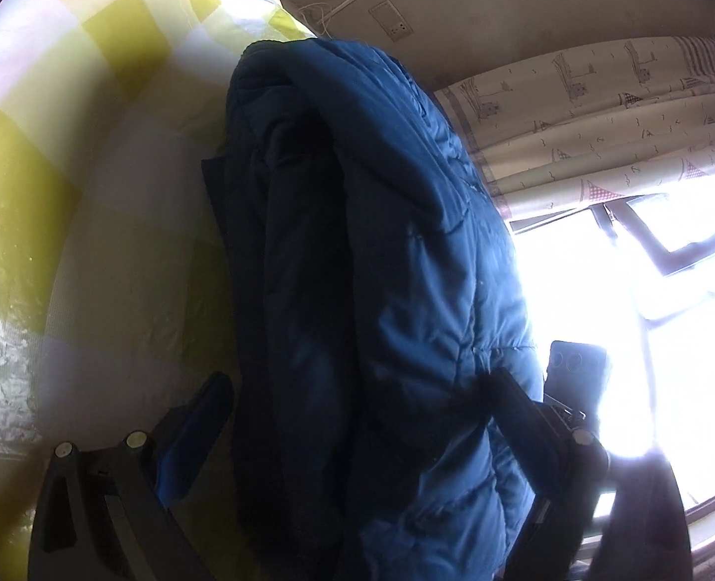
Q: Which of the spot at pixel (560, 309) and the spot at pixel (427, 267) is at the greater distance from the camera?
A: The spot at pixel (560, 309).
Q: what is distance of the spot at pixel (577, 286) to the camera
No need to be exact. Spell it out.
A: One thousand one millimetres.
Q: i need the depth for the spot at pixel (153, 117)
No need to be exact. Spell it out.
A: One hundred ten millimetres.
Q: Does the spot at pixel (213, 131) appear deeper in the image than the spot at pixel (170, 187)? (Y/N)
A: Y.
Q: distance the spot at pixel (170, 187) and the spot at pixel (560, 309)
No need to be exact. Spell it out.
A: One thousand two hundred eighty-one millimetres.
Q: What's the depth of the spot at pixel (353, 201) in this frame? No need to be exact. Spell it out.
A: Ninety-two millimetres.
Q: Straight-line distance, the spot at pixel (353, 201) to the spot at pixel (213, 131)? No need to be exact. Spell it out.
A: One hundred fourteen millimetres.
